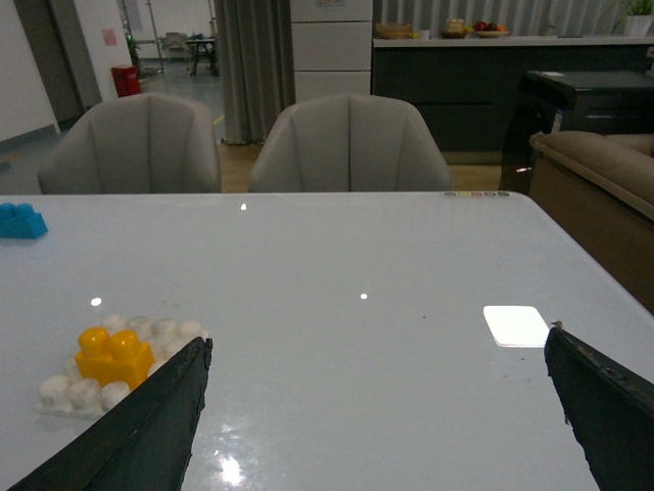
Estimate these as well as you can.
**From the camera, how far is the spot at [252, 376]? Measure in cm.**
43 cm

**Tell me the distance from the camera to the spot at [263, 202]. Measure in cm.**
86 cm

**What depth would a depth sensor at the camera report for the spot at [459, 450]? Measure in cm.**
36 cm

